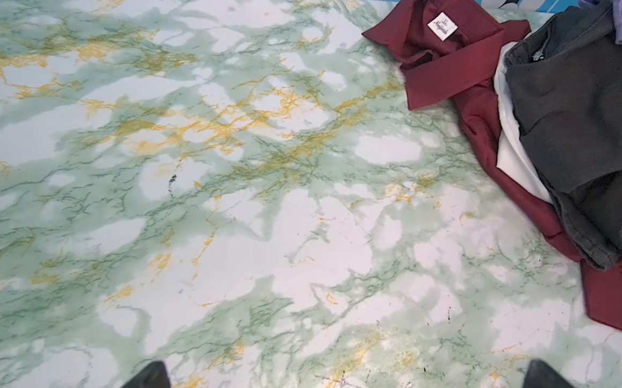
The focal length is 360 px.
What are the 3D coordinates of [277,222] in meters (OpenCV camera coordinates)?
(-0.030, 0.024, 0.351)

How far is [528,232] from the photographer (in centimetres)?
40.9

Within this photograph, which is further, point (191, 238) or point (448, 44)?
point (448, 44)

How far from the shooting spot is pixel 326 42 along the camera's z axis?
46.7cm

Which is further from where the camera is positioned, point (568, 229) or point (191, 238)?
point (568, 229)

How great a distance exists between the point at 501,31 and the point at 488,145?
0.129 m

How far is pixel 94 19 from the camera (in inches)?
15.70

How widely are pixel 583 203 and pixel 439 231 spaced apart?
6.90 inches

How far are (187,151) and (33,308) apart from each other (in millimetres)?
162

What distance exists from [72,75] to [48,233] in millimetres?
152

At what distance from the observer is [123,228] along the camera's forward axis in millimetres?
320

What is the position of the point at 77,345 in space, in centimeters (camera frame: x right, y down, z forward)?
(-16.6, 10.1, 28.0)

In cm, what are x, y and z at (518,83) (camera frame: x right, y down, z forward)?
(23.1, -11.5, 37.7)

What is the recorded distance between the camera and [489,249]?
0.389 meters

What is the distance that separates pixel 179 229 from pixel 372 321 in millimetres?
189

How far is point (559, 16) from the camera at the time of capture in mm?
409

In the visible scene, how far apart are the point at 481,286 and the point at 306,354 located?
0.639 feet

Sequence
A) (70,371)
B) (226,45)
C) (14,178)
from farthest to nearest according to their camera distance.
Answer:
(226,45) → (14,178) → (70,371)

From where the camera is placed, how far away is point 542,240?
0.408 m

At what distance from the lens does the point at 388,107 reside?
44.5cm

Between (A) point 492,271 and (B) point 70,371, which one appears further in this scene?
(A) point 492,271

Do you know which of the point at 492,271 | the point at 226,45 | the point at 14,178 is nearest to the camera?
the point at 14,178

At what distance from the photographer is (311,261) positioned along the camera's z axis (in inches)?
13.47
